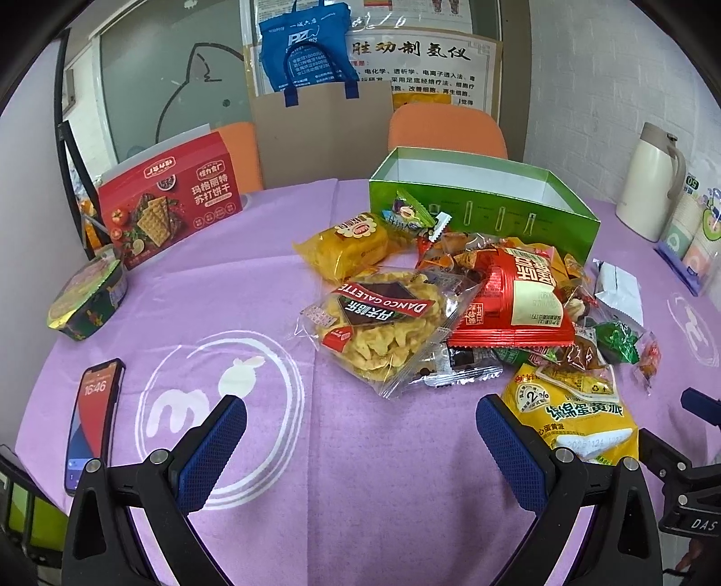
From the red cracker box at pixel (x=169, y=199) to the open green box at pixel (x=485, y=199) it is 417 millimetres.
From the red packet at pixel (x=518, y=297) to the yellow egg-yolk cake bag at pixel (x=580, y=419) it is 83 millimetres.
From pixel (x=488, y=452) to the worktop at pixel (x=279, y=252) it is 280 millimetres.
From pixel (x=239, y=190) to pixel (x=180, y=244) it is 510 millimetres.
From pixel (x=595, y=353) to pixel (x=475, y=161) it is 339 millimetres.
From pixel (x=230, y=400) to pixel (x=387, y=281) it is 138 millimetres.
